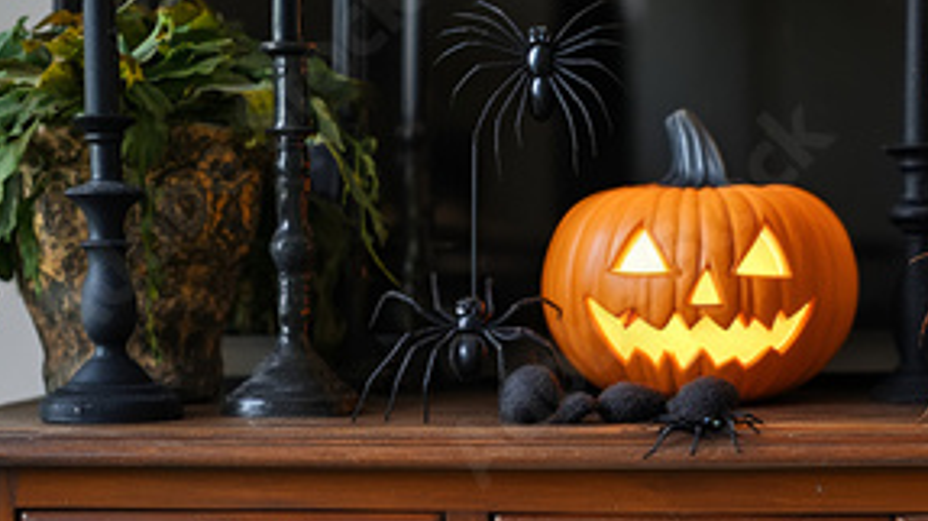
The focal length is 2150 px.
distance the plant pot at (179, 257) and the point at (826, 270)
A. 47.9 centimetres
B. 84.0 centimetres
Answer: A. 47.9 centimetres
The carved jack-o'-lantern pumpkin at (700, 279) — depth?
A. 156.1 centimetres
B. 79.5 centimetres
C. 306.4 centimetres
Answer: A. 156.1 centimetres
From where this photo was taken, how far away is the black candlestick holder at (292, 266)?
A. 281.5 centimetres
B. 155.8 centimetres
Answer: B. 155.8 centimetres
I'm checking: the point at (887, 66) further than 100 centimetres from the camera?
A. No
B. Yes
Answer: B. Yes
